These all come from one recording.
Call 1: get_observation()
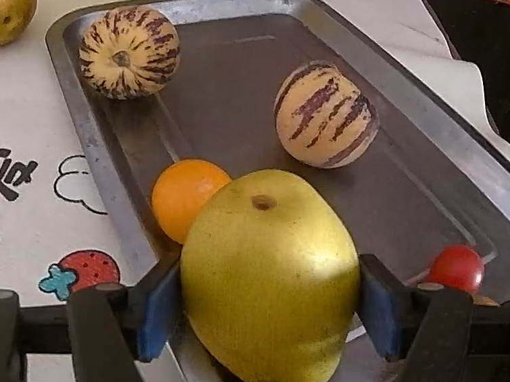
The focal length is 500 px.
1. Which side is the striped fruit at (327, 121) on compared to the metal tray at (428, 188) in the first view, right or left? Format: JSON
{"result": "left"}
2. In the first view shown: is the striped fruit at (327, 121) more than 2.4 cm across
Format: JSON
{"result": true}
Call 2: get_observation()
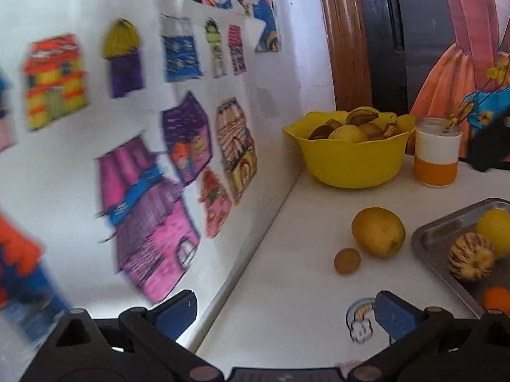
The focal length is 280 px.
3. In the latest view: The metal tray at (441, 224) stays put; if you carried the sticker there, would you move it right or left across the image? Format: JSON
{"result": "right"}
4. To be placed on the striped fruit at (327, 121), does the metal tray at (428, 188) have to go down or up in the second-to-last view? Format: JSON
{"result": "up"}
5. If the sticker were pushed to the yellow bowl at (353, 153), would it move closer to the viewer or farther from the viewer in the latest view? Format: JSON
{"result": "farther"}
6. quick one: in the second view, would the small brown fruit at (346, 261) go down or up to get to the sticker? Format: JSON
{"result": "down"}
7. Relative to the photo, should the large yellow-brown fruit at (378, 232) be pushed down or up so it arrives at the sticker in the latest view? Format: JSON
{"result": "down"}
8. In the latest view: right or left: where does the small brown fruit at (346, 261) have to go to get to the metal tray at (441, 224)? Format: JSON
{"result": "right"}
